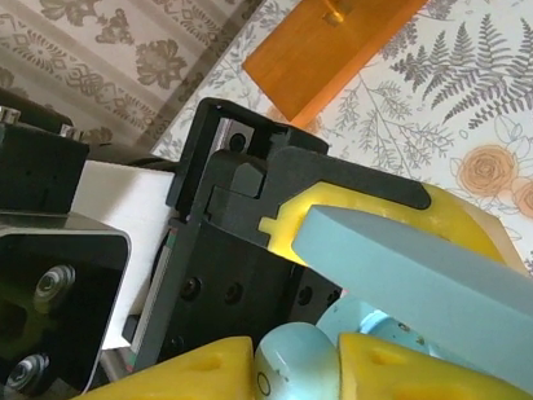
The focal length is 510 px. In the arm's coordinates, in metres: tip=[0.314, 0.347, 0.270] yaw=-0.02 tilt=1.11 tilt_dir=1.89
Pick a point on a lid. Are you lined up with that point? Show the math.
Lid: at (529, 335)
Where the gripper would land, going straight down: (297, 360)
Error right in the image ≈ 0.044 m
Error up in the image ≈ -0.007 m (measured parallel to the ground, though from here the point appears above the landing spot)
Image right, in the arm's axes = (cos(yaw), sin(yaw)) = (cos(-0.02), sin(-0.02)) = (1.000, -0.020)
Image up, in the arm's axes = (-sin(yaw), cos(yaw)) = (0.020, 1.000)
Move = error right × image right + error up × image up = 0.044 × (1.000, -0.020) + (-0.007) × (0.020, 1.000) = (0.044, -0.008) m
Goal = tip + move = (0.314, 0.347) + (0.044, -0.008) = (0.358, 0.339) m
Distance to move = √(0.044² + (-0.008)²) = 0.045 m
Lined up (within 0.02 m)? 0.045 ≥ 0.02, so no
